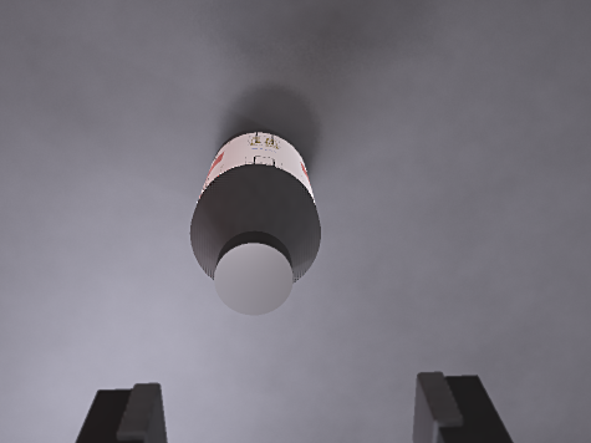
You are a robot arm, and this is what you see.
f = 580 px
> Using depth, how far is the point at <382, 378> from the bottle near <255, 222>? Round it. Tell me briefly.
It comes to 0.23m.
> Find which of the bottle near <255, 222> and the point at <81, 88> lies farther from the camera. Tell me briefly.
the point at <81, 88>
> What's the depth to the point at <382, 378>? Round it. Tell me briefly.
It's 0.42m away.
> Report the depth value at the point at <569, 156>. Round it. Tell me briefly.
Estimated at 0.38m.
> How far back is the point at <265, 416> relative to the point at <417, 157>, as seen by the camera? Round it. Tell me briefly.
By about 0.06m.
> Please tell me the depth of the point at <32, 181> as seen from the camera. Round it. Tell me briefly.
I'd say 0.36m.
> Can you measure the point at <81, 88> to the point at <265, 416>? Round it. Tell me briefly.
Just about 0.26m.
